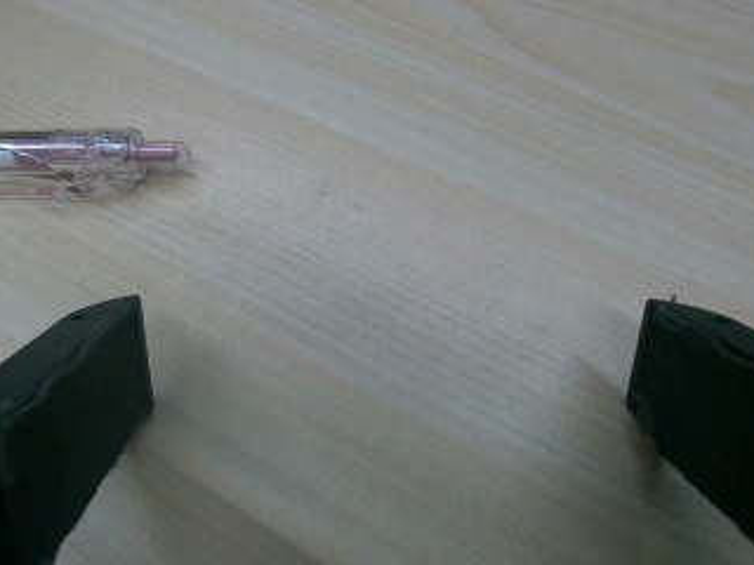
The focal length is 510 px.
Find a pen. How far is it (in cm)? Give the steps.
Pixel: (64, 163)
Edges: (16, 133), (18, 196)
Span in the image = sqrt((18 - 16)^2 + (196 - 133)^2) = 63 px
Actual span ≈ 1.4 cm
Distance from the camera = focal length * actual span / span in the image = 510 * 1.4 / 63 = 11.3 cm
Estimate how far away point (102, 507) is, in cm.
8.9
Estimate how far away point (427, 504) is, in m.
0.089
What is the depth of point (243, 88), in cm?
13.5
